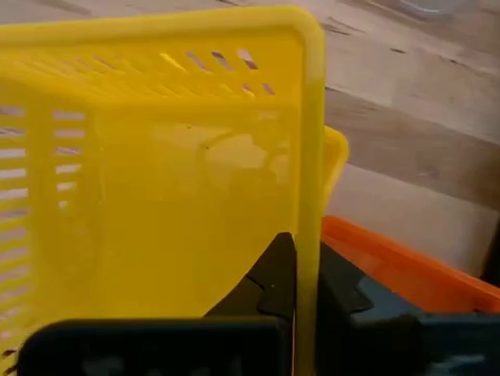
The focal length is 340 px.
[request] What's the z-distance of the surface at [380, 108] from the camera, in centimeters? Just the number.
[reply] 22.7
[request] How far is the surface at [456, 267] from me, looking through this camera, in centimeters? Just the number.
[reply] 24.1
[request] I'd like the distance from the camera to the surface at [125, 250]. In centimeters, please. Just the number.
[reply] 17.9
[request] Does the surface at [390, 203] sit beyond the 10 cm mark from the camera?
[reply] Yes
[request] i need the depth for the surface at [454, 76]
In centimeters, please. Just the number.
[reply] 22.6
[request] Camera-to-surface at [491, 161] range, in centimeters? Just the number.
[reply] 23.2
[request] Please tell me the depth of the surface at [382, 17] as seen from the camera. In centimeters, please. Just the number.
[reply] 22.1
